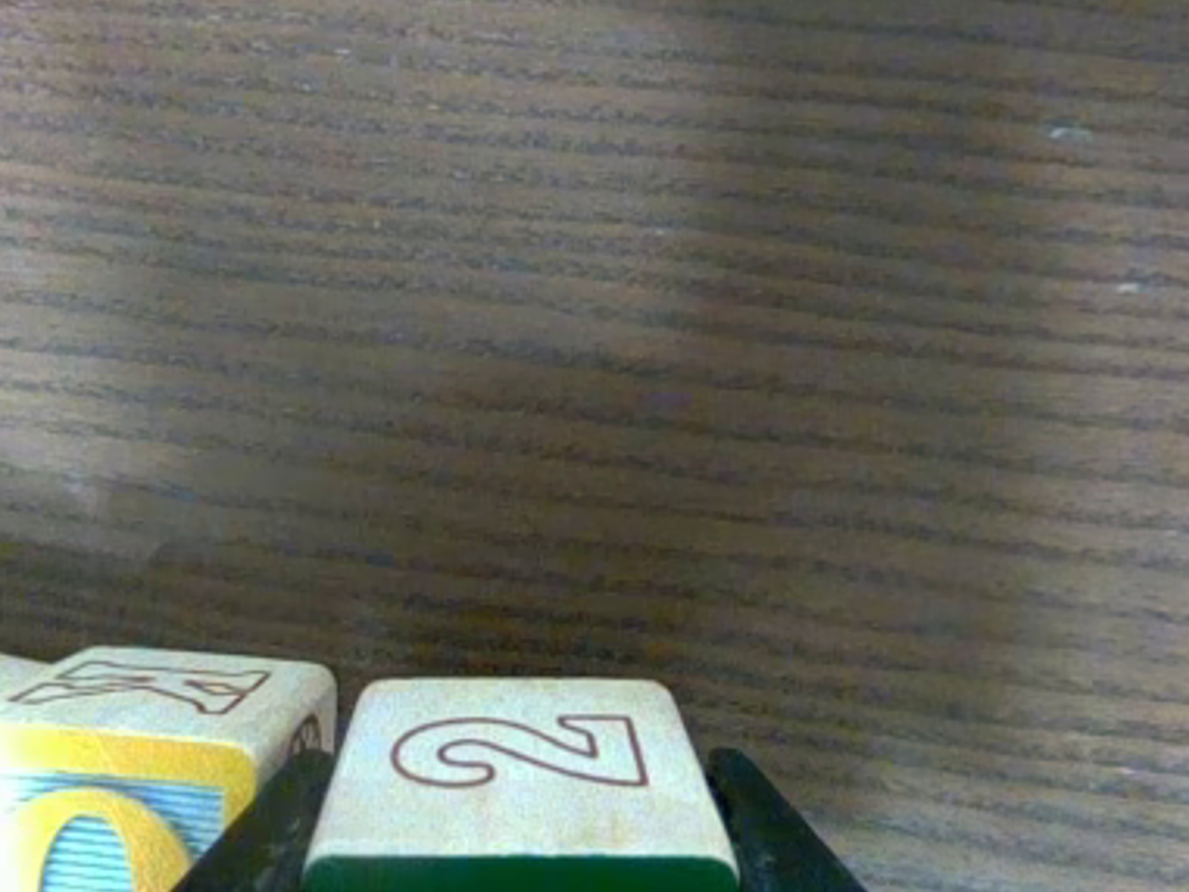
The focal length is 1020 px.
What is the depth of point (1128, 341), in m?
0.107
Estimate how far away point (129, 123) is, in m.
0.114
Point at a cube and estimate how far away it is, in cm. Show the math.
Location: (516, 862)
Edge pixels: (310, 848), (728, 848)
Size in the image = 728 - 310 = 418 px
Real size ≈ 2.9 cm
Distance from the camera = focal length × real size / size in the image = 1020 × 2.9 / 418 = 7.1 cm
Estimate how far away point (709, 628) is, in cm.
11.1
